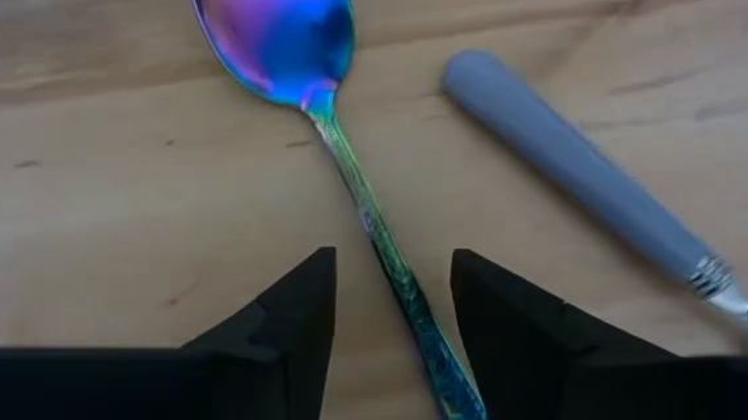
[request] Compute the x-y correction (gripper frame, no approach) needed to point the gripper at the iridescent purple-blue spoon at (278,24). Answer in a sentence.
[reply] The sideways and vertical offset from the gripper's axis to the iridescent purple-blue spoon at (278,24) is 32 millimetres to the left and 61 millimetres up.
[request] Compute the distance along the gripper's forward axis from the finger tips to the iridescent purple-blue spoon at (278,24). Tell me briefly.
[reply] 21 millimetres or so.
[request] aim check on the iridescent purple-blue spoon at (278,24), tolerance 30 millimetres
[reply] no
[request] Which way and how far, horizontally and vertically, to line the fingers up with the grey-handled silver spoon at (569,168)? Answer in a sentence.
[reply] Translate 45 millimetres to the right and 25 millimetres up.
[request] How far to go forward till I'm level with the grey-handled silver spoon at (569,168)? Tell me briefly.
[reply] About 13 millimetres, forward only.
